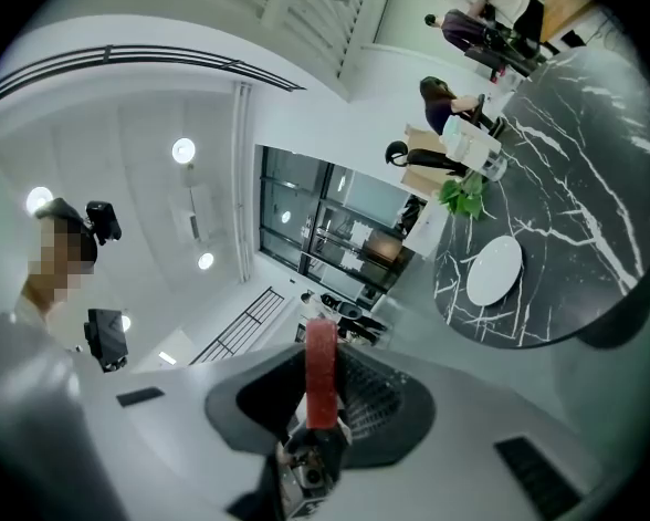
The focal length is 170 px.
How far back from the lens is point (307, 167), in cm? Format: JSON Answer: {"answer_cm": 373}
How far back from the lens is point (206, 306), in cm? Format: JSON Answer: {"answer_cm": 510}
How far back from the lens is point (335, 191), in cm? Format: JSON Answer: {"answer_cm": 378}
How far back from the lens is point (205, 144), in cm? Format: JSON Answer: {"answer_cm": 315}
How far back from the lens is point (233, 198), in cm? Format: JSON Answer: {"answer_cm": 410}
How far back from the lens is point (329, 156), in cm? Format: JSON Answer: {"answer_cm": 305}
